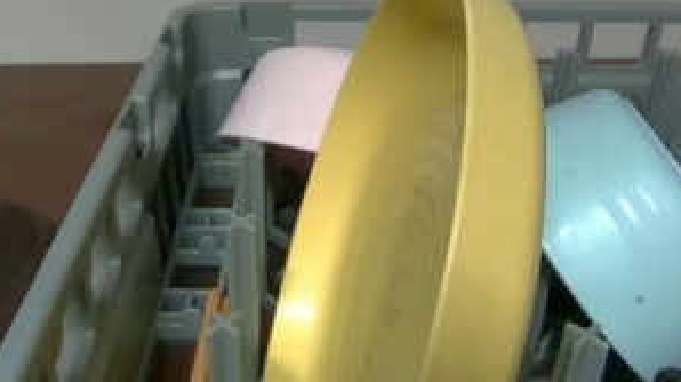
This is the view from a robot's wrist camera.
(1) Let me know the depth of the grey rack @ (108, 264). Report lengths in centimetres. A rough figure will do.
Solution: 27 centimetres.
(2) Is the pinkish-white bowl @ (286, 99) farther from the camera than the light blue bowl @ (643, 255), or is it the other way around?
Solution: The pinkish-white bowl.
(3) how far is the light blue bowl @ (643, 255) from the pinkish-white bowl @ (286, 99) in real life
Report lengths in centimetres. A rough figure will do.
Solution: 15 centimetres.
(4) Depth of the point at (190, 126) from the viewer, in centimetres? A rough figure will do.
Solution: 43 centimetres.
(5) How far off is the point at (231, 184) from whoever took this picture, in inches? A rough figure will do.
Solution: 17 inches.
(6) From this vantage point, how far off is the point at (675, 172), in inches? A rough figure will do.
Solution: 11 inches.
